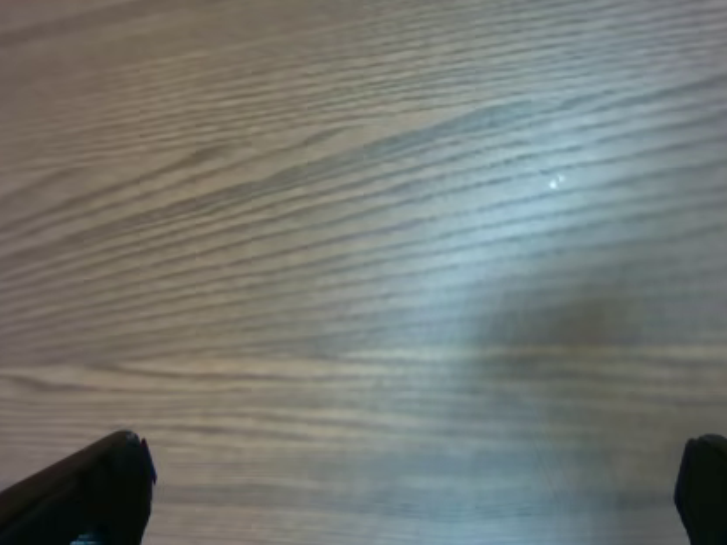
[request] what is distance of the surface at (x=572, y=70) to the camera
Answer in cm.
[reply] 26 cm
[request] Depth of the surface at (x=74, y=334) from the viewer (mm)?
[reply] 362 mm
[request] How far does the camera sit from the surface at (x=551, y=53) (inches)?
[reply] 10 in
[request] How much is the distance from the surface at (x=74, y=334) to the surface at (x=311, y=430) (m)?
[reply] 0.16 m
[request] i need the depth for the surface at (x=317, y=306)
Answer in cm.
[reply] 31 cm
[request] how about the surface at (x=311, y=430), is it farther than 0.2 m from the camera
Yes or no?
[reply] yes
